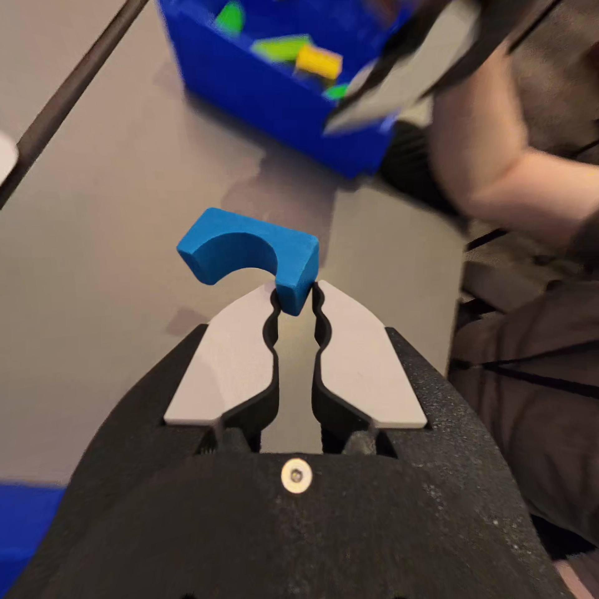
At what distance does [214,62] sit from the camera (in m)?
0.29

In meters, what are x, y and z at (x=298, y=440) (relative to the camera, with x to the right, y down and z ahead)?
(-0.001, 0.168, 0.300)

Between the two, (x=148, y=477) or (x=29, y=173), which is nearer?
(x=148, y=477)

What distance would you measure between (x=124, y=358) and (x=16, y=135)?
0.28 meters

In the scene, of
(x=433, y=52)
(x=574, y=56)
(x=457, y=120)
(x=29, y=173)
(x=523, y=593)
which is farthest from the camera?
(x=574, y=56)

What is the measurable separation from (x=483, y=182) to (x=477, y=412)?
35.8cm

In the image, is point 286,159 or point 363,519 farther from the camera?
point 286,159

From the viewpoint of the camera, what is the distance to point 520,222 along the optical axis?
0.37 m

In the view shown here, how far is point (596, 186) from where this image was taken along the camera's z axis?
31.4 cm

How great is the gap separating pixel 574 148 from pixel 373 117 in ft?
8.63

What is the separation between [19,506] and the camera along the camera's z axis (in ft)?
0.64

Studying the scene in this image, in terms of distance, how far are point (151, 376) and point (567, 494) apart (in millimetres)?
457

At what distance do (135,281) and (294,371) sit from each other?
21.2 centimetres

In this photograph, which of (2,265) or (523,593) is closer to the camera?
(523,593)

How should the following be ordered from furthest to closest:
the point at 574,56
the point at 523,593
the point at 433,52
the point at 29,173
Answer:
1. the point at 574,56
2. the point at 29,173
3. the point at 433,52
4. the point at 523,593

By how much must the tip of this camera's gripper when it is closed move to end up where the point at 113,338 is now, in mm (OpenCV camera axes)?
(-198, 50, 125)

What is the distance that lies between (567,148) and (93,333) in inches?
108.14

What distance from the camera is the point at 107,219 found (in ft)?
0.94

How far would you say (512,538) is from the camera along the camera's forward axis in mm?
45

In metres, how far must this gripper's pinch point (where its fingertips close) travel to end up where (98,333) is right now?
0.25

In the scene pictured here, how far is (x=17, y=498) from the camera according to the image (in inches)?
8.01

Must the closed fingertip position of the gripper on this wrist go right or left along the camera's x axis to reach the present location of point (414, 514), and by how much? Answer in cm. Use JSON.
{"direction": "right", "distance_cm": 2.1}

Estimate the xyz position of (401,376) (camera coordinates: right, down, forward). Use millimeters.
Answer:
(31, 23, 76)

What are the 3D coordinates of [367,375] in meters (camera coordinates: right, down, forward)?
(0.020, 0.023, 0.076)

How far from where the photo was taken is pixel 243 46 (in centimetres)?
25.5

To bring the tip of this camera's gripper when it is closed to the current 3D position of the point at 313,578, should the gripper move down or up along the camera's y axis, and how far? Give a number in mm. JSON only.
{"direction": "down", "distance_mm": 50}

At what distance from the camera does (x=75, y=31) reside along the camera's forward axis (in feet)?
1.03
